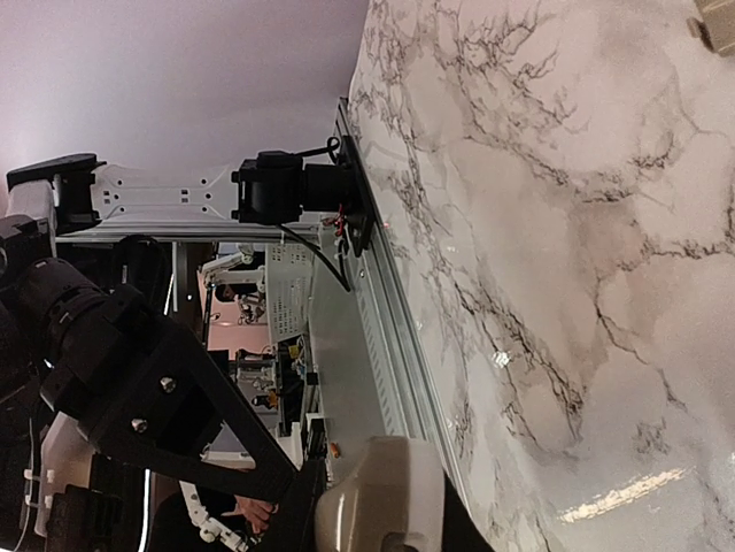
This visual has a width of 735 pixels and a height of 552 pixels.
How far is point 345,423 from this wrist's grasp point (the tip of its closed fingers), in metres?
0.501

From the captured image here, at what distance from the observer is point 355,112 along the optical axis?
0.520 m

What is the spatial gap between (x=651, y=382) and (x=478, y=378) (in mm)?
119

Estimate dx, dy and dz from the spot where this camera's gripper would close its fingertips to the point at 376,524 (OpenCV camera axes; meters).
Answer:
(0.000, -0.013, -0.042)

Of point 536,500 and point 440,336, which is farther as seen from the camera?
point 440,336

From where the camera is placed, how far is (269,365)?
3.233 meters

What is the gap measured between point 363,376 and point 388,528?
417 mm

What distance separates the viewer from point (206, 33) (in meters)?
0.496

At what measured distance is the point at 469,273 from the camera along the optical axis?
23.1 centimetres

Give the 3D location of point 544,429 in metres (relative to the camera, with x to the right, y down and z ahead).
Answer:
(0.085, 0.071, 0.157)

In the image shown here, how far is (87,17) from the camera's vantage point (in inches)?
16.58

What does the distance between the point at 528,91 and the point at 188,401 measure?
219 millimetres

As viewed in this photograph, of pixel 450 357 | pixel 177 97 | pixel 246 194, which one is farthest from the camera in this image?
pixel 177 97

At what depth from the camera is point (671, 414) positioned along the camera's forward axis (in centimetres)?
9.4

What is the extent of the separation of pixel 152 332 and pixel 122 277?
2.950 feet

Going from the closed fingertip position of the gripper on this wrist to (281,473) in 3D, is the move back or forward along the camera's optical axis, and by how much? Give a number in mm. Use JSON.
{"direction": "forward", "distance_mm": 42}

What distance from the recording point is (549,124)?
15.6cm

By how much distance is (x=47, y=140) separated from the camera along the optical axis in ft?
1.813

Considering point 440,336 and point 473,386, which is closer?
point 473,386

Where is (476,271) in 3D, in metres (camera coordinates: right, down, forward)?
(0.069, -0.001, 0.224)

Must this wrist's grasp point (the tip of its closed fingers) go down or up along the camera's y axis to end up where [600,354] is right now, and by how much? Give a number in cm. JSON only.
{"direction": "up", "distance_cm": 2.0}

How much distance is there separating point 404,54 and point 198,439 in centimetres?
35.1

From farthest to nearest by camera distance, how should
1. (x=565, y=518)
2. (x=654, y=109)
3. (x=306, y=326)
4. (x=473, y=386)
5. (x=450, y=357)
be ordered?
(x=306, y=326) → (x=450, y=357) → (x=473, y=386) → (x=565, y=518) → (x=654, y=109)

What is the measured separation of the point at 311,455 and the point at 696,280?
0.856 m

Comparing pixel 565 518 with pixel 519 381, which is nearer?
pixel 565 518

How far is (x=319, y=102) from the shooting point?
622 millimetres

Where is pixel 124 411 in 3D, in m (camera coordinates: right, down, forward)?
(-0.092, 0.054, 0.131)
